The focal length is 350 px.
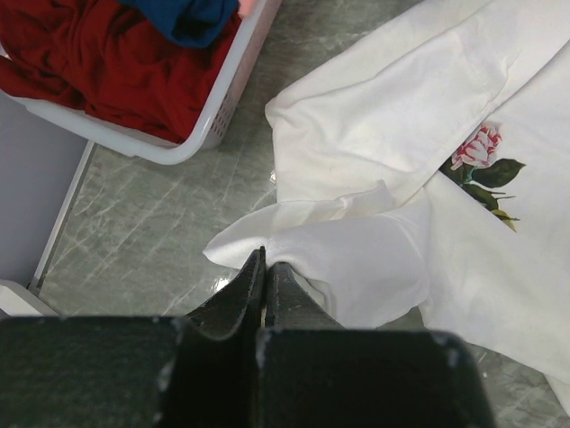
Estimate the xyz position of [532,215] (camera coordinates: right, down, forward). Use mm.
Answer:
(240, 2, 337)

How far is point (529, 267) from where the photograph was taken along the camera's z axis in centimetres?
33.4

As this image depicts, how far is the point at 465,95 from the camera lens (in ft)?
1.177

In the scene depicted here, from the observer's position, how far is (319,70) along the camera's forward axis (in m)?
0.390

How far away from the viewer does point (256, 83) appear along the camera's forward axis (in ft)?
1.351

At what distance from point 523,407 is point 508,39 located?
1.181ft

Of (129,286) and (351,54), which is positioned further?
(129,286)

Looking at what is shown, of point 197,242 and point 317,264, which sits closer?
point 317,264

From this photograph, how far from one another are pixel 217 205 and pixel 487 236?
0.288 m

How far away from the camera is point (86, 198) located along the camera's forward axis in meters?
0.454

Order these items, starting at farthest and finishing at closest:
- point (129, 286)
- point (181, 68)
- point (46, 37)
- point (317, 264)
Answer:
point (129, 286), point (46, 37), point (181, 68), point (317, 264)

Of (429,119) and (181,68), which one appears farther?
(429,119)

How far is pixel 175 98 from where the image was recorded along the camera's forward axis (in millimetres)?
312

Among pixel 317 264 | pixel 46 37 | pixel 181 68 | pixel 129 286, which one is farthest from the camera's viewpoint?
pixel 129 286

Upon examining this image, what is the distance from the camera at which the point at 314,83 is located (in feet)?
1.288

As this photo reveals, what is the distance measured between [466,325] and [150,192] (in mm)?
381

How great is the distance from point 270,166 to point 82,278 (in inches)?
11.15

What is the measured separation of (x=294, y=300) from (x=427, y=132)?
0.327 meters

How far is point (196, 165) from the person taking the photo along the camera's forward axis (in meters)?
0.421

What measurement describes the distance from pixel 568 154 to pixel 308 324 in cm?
38.0

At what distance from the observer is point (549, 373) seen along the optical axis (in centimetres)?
32.3

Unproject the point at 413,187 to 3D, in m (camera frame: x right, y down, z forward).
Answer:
(0.131, -0.026, 0.358)

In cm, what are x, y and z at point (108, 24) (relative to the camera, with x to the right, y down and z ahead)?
(-16.3, -17.5, 32.4)
